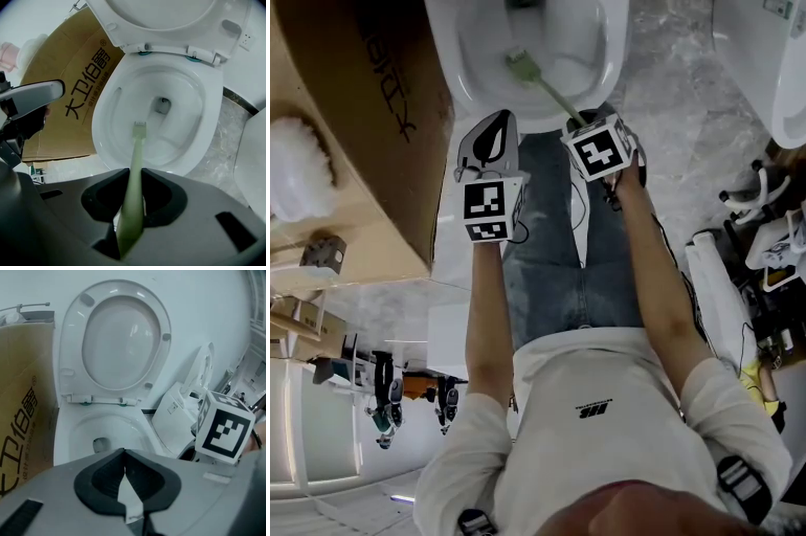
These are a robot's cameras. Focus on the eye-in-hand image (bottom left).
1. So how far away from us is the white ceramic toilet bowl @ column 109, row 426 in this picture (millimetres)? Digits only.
412
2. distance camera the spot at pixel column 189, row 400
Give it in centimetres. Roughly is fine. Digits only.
74
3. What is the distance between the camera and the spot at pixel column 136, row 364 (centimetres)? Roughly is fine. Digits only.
30
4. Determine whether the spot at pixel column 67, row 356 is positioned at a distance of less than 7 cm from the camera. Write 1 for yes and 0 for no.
0
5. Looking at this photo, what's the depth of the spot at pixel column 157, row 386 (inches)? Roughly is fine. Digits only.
32
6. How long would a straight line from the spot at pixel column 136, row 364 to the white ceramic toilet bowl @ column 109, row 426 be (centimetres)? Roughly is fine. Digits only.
31
